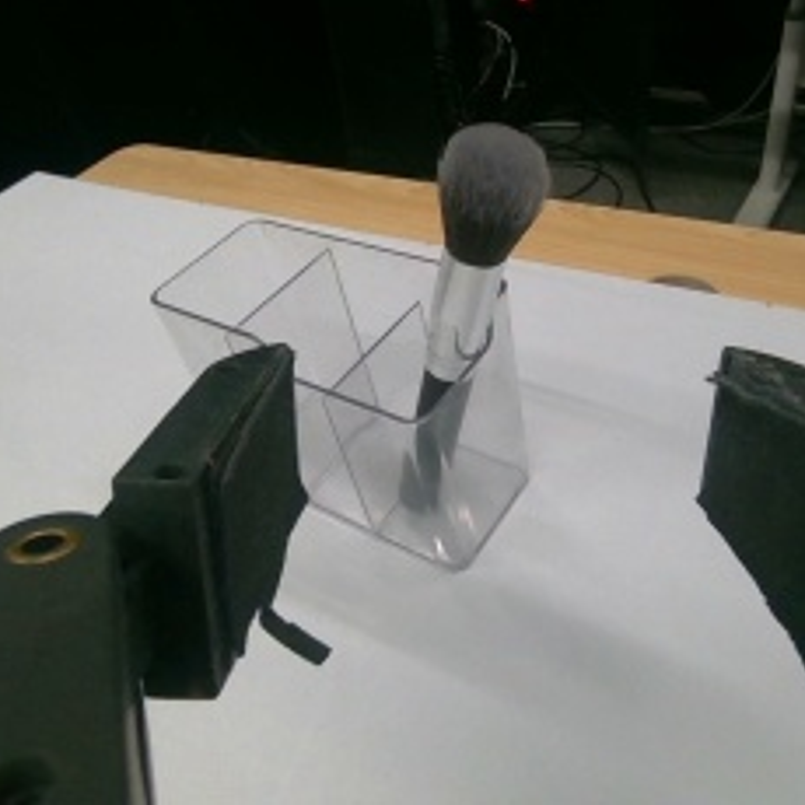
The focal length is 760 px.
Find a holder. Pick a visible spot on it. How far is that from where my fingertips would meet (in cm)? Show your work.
Where the fingertips would meet: pixel (503, 429), depth ~ 11.2 cm
Holder: pixel (411, 474), depth ~ 25.8 cm
Ahead = object depth - fingertip depth = 25.8 - 11.2 = 14.6 cm
Right of the fingertips ~ -2.0 cm
Down from the fingertips ~ 2.4 cm
Distance = sqrt(ahead**2 + right**2 + down**2) = sqrt(14.6**2 + (-2.0)**2 + 2.4**2) = 14.9 cm
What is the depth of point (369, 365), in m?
0.277
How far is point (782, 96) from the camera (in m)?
1.483
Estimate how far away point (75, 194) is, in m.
0.606
